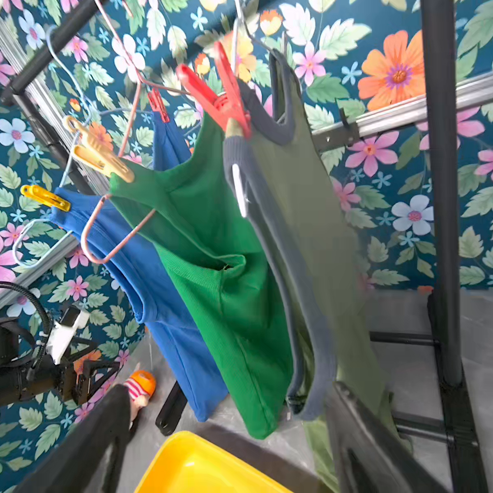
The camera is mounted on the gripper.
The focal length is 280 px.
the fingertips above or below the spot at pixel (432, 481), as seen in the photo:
above
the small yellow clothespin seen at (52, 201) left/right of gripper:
left
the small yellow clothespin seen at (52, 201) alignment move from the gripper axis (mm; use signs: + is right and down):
[-215, 26]
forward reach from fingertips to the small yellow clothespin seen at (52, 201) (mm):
269
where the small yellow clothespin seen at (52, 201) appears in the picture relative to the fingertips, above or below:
above
